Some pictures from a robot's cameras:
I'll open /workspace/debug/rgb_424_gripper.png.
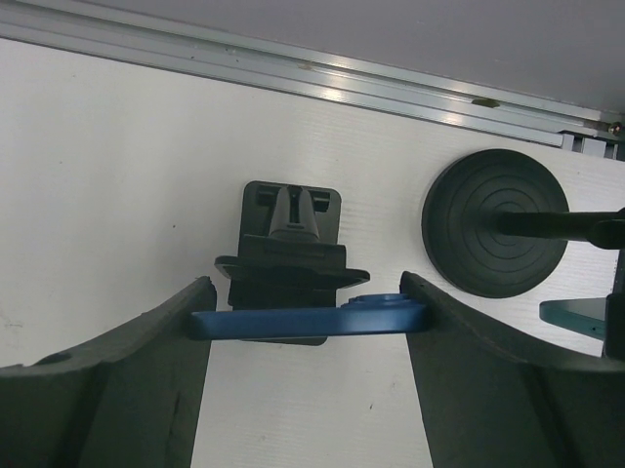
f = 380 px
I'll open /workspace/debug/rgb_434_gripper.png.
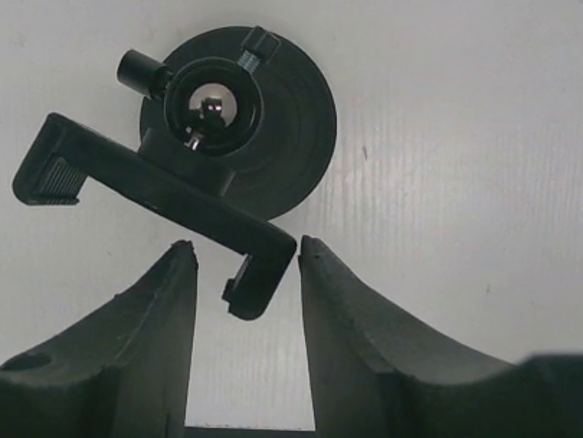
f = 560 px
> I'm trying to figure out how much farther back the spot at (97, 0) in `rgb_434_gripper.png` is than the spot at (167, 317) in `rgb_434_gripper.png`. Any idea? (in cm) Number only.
20.8
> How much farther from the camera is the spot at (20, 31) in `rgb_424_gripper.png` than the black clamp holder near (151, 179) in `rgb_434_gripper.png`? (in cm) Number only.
14.6
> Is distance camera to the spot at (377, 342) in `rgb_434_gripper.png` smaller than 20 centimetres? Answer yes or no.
yes
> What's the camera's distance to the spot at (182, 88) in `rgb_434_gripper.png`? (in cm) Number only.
14.8
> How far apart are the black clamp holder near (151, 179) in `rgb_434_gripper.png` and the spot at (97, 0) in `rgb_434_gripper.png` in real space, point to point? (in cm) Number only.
22.3
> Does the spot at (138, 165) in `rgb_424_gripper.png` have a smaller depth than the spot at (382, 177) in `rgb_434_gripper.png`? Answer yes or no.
yes
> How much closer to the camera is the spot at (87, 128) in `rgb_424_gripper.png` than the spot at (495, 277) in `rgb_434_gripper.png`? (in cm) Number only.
7.3
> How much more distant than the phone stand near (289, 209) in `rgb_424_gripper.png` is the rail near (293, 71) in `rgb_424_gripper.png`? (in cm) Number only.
8.4
